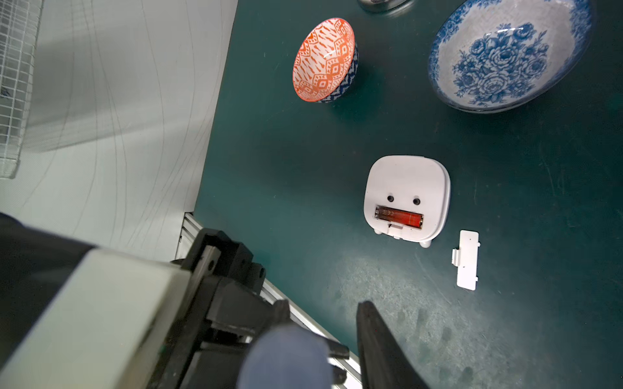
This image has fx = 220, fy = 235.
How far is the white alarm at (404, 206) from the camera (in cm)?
24.3
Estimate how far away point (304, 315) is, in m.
0.357
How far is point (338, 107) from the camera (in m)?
0.371
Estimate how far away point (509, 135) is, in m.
0.233
